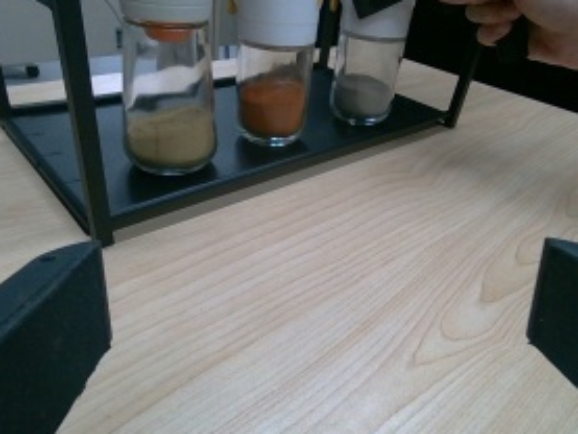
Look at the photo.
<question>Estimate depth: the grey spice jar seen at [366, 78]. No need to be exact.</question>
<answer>45cm</answer>
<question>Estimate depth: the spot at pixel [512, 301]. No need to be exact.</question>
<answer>30cm</answer>
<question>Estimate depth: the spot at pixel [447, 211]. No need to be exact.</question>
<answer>39cm</answer>
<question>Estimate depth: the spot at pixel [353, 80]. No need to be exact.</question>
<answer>46cm</answer>
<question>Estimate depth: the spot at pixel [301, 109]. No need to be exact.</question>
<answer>41cm</answer>
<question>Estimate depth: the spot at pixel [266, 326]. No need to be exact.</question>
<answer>25cm</answer>
